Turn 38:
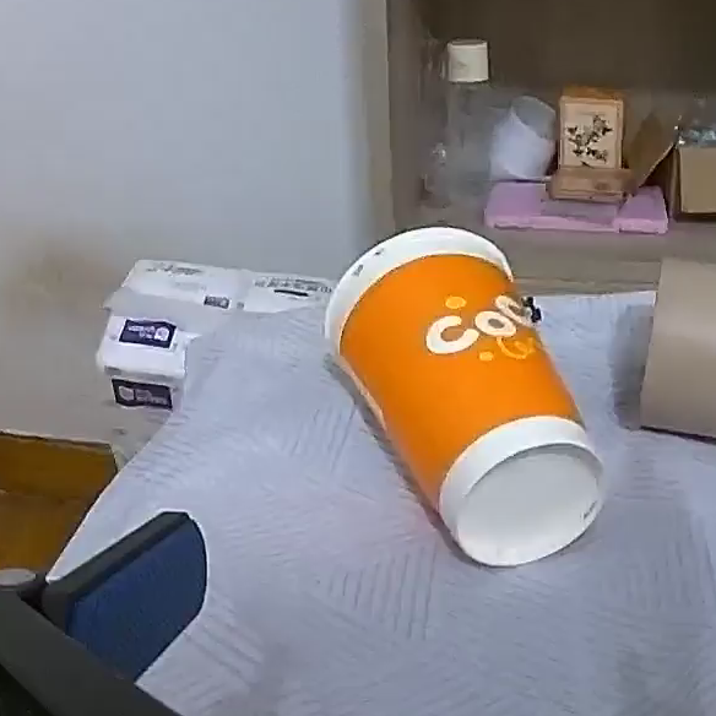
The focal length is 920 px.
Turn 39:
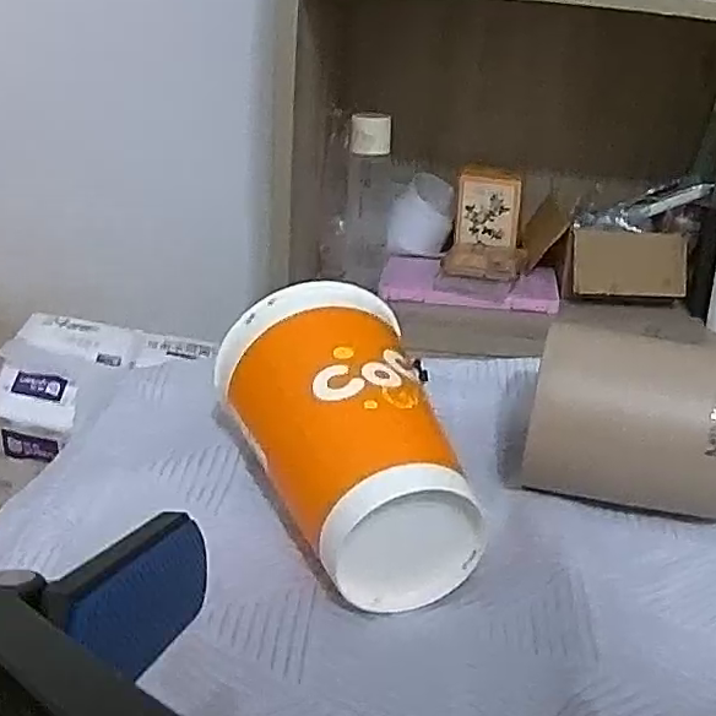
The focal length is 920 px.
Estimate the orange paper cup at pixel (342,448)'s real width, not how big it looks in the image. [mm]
70 millimetres

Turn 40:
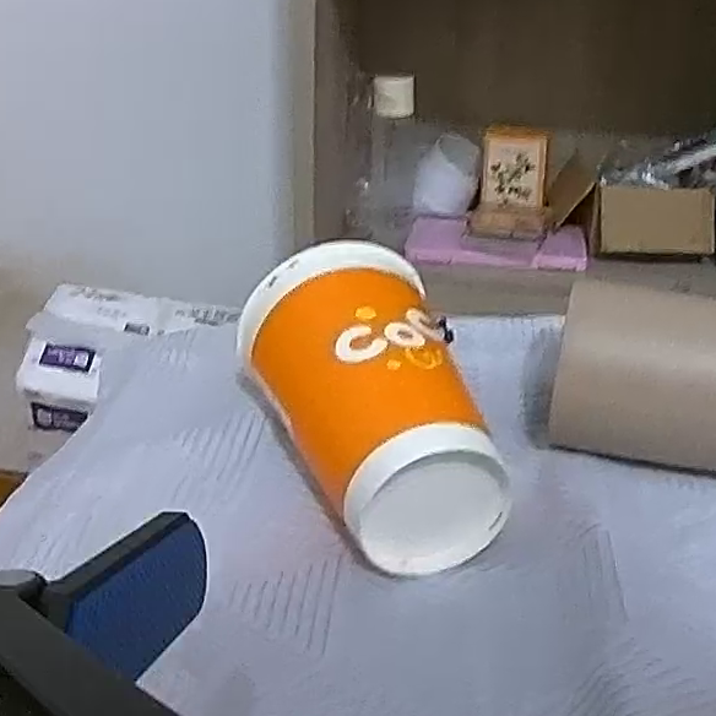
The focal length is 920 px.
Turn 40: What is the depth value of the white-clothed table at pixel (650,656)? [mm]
282 millimetres

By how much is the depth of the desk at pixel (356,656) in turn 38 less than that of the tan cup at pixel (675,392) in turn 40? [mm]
84 millimetres

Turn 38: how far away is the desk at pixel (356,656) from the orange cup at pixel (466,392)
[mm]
99 millimetres

